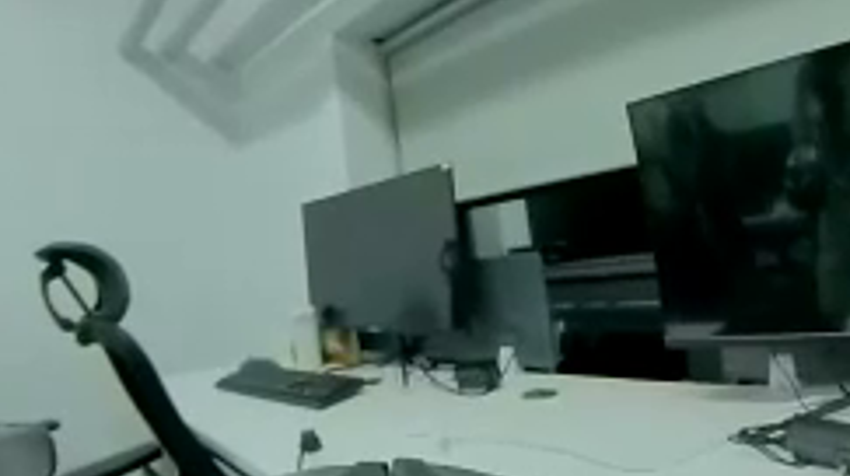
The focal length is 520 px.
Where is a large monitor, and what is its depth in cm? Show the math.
Location: (383, 246)
Edges: (377, 188), (390, 334)
Size in the image = √((390 - 377)² + (334 - 188)²) = 147 px
Real size ≈ 34.5 cm
Distance from the camera = focal length × real size / size in the image = 520 × 34.5 / 147 = 122.0 cm
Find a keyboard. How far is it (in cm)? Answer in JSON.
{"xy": [260, 379], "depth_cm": 119.2}
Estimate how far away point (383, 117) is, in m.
1.71
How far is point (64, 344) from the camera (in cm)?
162.1
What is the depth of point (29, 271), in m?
1.60
